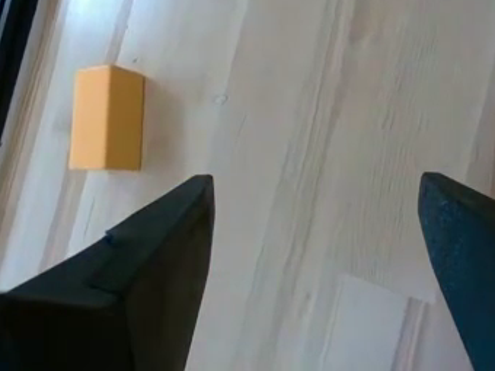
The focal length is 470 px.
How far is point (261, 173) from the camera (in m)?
0.251
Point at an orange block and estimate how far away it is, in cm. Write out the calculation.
Position in the image: (107, 136)
Edges: (104, 169), (110, 65)
Apparent size = sqrt((110 - 104)^2 + (169 - 65)^2) = 104 px
Actual size ≈ 5.9 cm
Depth = focal length * actual size / apparent size = 470 * 5.9 / 104 = 26.7 cm
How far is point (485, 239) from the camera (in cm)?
7.9
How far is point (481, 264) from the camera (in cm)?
8.0
